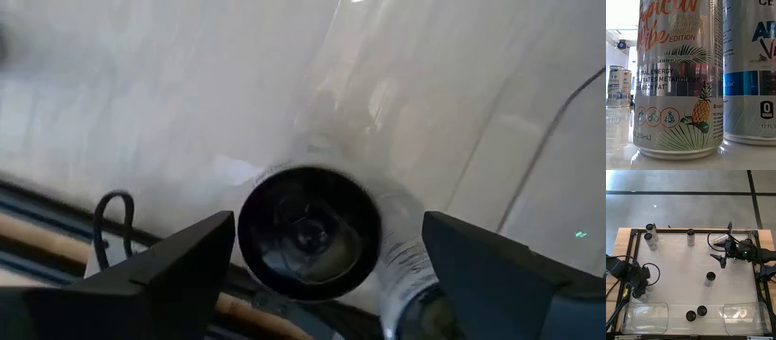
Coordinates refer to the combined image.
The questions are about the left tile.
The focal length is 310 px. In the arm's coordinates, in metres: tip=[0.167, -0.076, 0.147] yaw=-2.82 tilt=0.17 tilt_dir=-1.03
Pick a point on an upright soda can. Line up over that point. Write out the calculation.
Upright soda can: at (309, 233)
Spot straight below the gripper: (333, 226)
Offset right in the image ≈ -0.008 m
Offset up in the image ≈ -0.002 m
Image right, in the arm's axes = (cos(yaw), sin(yaw)) = (cos(-2.82), sin(-2.82)) = (-0.949, -0.316)
Image up, in the arm's axes = (-sin(yaw), cos(yaw)) = (0.316, -0.949)
Move = offset right * image right + offset up * image up = -0.008 * (-0.949, -0.316) + (-0.002) * (0.316, -0.949) = (0.007, 0.004) m
Target = tip + move = (0.167, -0.076) + (0.007, 0.004) = (0.174, -0.072) m
Length of the move = sqrt(0.007^2 + 0.004^2) = 0.008 m
Lined up to begin with (within 0.02 m)? 0.008 < 0.02, so yes
